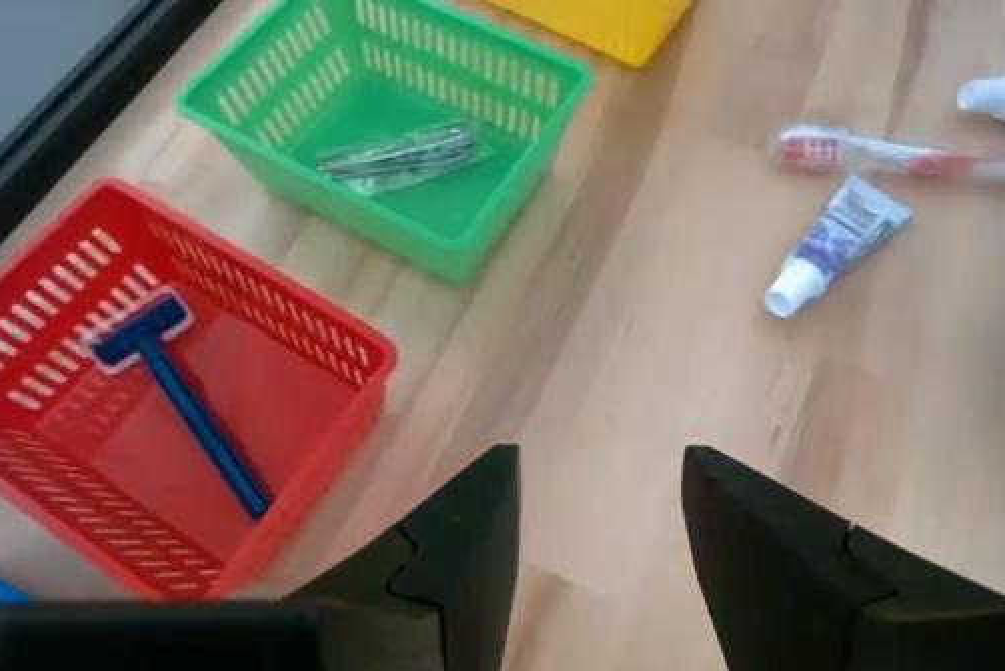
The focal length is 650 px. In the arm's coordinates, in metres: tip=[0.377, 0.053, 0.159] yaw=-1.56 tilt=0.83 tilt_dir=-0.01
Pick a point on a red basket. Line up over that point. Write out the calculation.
Red basket: pixel (51, 461)
Spot straight below the gripper: (563, 607)
Error right in the image ~ -0.204 m
Error up in the image ~ 0.050 m
Image right, in the arm's axes = (cos(yaw), sin(yaw)) = (cos(-1.56), sin(-1.56)) = (0.011, -1.000)
Image up, in the arm's axes = (-sin(yaw), cos(yaw)) = (1.000, 0.011)
Move = error right * image right + error up * image up = -0.204 * (0.011, -1.000) + 0.050 * (1.000, 0.011) = (0.048, 0.205) m
Goal = tip + move = (0.377, 0.053) + (0.048, 0.205) = (0.425, 0.258) m
Length of the move = sqrt(0.048**2 + 0.205**2) = 0.211 m
Lined up before moving (within 0.02 m)? 0.211 >= 0.02, so no
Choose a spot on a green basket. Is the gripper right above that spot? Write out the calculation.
Green basket: pixel (479, 81)
Spot straight below the gripper: (563, 607)
Error right in the image ~ -0.041 m
Error up in the image ~ 0.240 m
Image right, in the arm's axes = (cos(yaw), sin(yaw)) = (cos(-1.56), sin(-1.56)) = (0.011, -1.000)
Image up, in the arm's axes = (-sin(yaw), cos(yaw)) = (1.000, 0.011)
Move = error right * image right + error up * image up = -0.041 * (0.011, -1.000) + 0.240 * (1.000, 0.011) = (0.240, 0.044) m
Goal = tip + move = (0.377, 0.053) + (0.240, 0.044) = (0.617, 0.097) m
Length of the move = sqrt(0.240**2 + 0.044**2) = 0.244 m
Lined up (within 0.02 m)? 0.244 >= 0.02, so no
